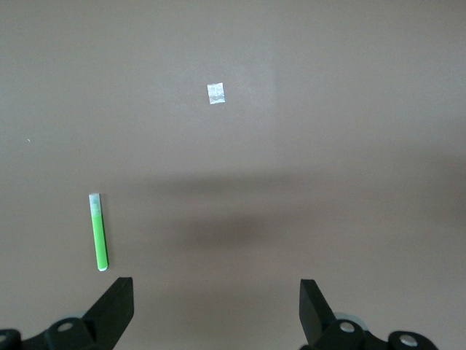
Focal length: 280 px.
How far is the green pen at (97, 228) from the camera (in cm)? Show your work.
True size ~ 13.3 cm
Endpoints: (93, 193), (103, 270)
Size in the image = sqrt((103 - 93)**2 + (270 - 193)**2) = 78 px
Distance = focal length * true size / size in the image = 280 * 13.3 / 78 = 47.7 cm
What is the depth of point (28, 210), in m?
0.460
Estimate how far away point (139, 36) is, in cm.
41.8
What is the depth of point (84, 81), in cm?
42.7
